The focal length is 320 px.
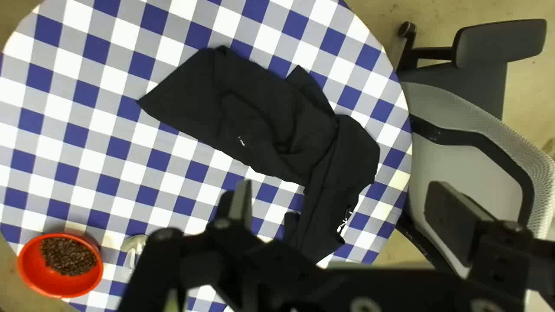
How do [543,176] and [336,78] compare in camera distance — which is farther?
[336,78]

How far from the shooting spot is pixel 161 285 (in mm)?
86

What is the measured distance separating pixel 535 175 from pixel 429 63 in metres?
0.995

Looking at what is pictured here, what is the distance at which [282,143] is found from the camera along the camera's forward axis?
0.657m

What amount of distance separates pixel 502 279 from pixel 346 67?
60.0cm

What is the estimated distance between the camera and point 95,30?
55.9 cm

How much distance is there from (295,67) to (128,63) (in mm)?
311

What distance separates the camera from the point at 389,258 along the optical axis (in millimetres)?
1834

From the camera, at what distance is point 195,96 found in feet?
1.983

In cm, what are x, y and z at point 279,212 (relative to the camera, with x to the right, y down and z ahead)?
(0.5, 13.0, 73.3)

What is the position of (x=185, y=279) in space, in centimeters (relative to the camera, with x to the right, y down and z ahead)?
(-3.1, 4.1, 10.7)

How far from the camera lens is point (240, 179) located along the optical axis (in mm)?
694

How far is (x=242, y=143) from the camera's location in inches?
25.86

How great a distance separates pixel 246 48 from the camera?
601 mm

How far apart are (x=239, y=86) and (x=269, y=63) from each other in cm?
7.5

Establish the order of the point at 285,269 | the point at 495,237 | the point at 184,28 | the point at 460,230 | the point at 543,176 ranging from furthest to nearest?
the point at 184,28 → the point at 543,176 → the point at 460,230 → the point at 495,237 → the point at 285,269

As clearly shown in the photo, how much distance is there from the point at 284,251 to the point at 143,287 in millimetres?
40

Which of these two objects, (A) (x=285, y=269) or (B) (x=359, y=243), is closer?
(A) (x=285, y=269)

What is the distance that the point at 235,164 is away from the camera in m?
0.680

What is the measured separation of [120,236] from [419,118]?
0.705 metres

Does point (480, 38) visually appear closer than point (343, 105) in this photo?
No

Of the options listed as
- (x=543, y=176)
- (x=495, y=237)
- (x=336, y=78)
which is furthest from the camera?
(x=336, y=78)

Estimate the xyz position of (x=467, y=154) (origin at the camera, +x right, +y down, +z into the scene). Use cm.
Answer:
(33.3, -0.4, 55.8)
